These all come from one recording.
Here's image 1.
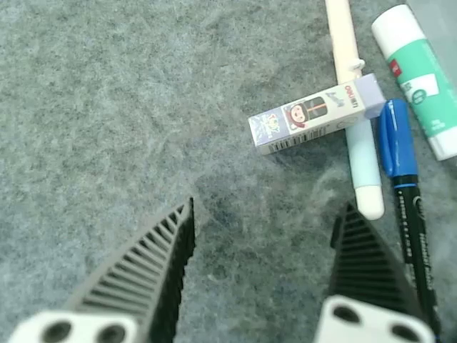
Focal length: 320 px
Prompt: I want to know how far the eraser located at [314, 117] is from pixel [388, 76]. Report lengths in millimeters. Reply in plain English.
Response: That's roughly 56 millimeters.

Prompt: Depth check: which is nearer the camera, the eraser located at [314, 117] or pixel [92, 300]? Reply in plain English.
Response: Pixel [92, 300] sits closer.

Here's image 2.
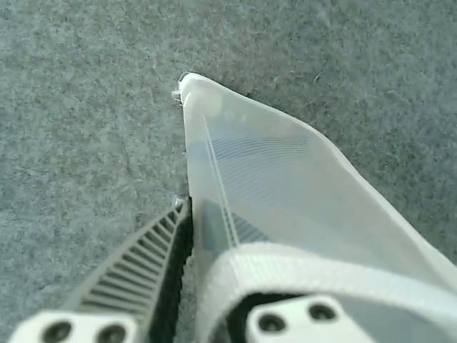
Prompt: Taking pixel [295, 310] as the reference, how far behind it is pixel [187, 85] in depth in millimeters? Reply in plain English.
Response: Pixel [187, 85] is 179 millimeters farther back.

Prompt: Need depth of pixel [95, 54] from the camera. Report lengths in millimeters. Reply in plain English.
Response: 242 millimeters or so.

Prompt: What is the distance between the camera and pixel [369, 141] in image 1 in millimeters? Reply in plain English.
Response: About 149 millimeters from the camera.

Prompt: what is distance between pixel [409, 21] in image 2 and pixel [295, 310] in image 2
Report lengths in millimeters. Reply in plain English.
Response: Close to 302 millimeters.

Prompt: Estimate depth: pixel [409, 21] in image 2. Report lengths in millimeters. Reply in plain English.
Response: Roughly 281 millimeters.

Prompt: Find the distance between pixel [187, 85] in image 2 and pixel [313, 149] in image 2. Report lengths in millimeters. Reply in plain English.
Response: Around 119 millimeters.

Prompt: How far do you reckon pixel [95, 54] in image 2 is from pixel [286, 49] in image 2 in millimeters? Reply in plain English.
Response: About 150 millimeters apart.

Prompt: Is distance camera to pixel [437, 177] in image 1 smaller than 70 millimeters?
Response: No.

